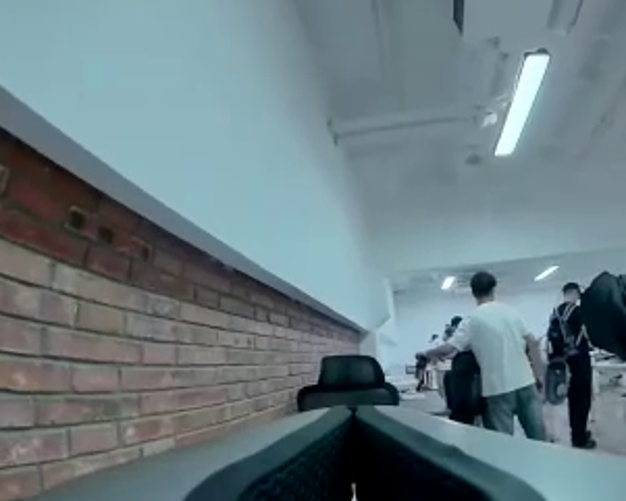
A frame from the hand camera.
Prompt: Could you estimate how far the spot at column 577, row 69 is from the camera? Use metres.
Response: 2.07

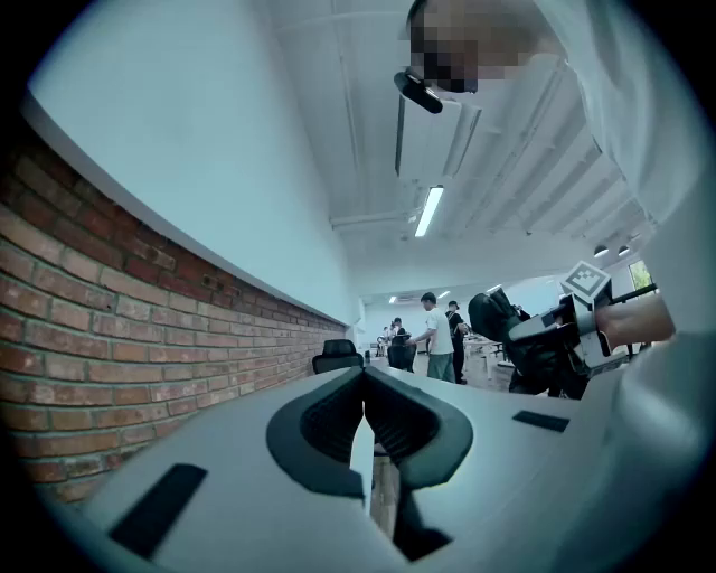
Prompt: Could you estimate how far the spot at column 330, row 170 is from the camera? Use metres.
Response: 1.85

